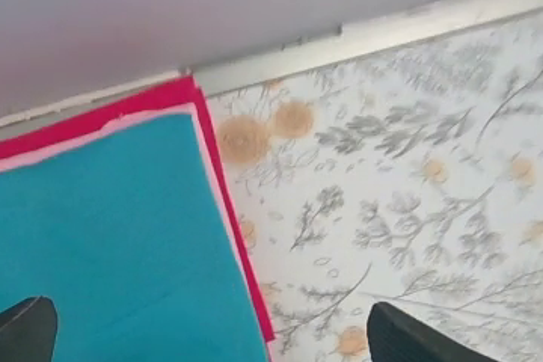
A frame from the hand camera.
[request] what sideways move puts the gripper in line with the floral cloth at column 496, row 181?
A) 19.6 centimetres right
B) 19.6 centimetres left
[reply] A
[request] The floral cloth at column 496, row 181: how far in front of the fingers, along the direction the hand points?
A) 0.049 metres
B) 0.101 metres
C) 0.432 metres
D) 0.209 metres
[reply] D
